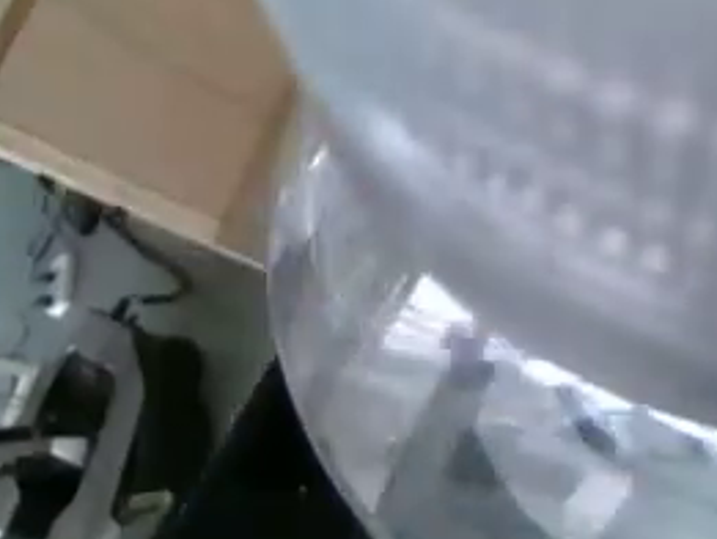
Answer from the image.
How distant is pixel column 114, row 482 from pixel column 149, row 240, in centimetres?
Roughly 77.3 centimetres.

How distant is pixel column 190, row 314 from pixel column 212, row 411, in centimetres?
Roughly 27.4 centimetres.

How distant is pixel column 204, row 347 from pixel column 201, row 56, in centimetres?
Roughly 122.3 centimetres.

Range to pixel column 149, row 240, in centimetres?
Roughly 235.4 centimetres.

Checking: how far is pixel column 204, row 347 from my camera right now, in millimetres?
Roughly 2058 millimetres.

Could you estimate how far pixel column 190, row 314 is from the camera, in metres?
Roughly 2.136 metres.

